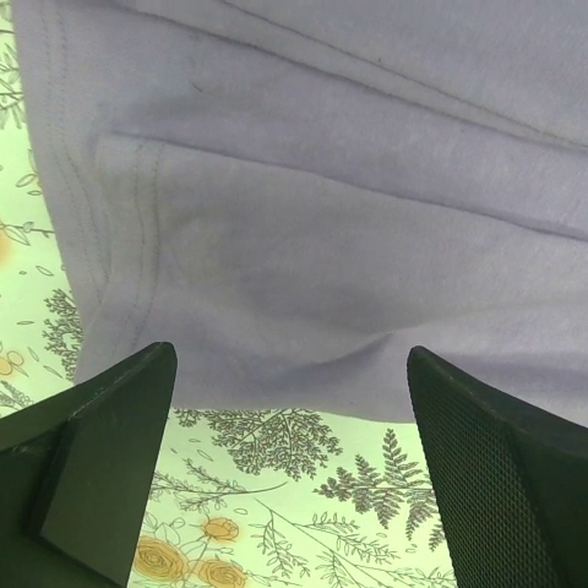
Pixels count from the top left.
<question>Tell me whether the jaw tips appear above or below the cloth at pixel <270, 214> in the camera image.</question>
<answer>below</answer>
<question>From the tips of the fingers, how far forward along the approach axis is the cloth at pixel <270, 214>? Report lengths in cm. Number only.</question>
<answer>5.0</answer>
